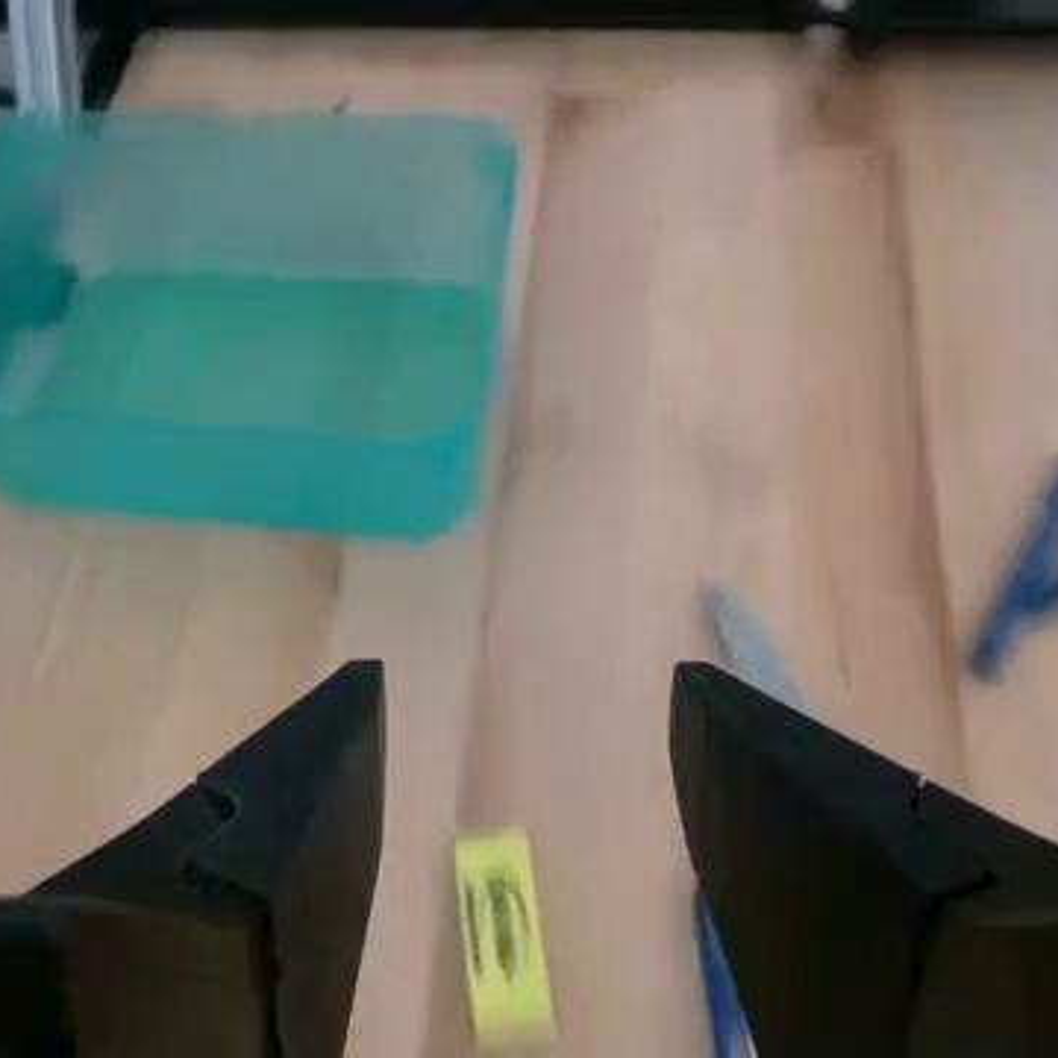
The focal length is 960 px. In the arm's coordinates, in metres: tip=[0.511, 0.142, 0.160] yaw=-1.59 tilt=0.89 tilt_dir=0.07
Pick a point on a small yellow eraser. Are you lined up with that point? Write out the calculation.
Small yellow eraser: pixel (501, 933)
Spot straight below the gripper: (551, 919)
Error right in the image: about -0.013 m
Error up in the image: about -0.003 m
Image right, in the arm's axes = (cos(yaw), sin(yaw)) = (cos(-1.59), sin(-1.59)) = (-0.019, -1.000)
Image up, in the arm's axes = (-sin(yaw), cos(yaw)) = (1.000, -0.019)
Move = error right * image right + error up * image up = -0.013 * (-0.019, -1.000) + (-0.003) * (1.000, -0.019) = (-0.003, 0.013) m
Target = tip + move = (0.511, 0.142) + (-0.003, 0.013) = (0.508, 0.155) m
Distance to move = sqrt((-0.003)^2 + 0.013^2) = 0.013 m
Lined up (within 0.02 m)? 0.013 < 0.02, so yes
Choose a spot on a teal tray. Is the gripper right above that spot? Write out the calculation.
Teal tray: pixel (224, 327)
Spot straight below the gripper: (551, 919)
Error right in the image: about -0.111 m
Error up in the image: about 0.206 m
Image right, in the arm's axes = (cos(yaw), sin(yaw)) = (cos(-1.59), sin(-1.59)) = (-0.019, -1.000)
Image up, in the arm's axes = (-sin(yaw), cos(yaw)) = (1.000, -0.019)
Move = error right * image right + error up * image up = -0.111 * (-0.019, -1.000) + 0.206 * (1.000, -0.019) = (0.208, 0.107) m
Target = tip + move = (0.511, 0.142) + (0.208, 0.107) = (0.719, 0.249) m
Distance to move = sqrt(0.208^2 + 0.107^2) = 0.234 m
Lined up (within 0.02 m)? 0.234 >= 0.02, so no
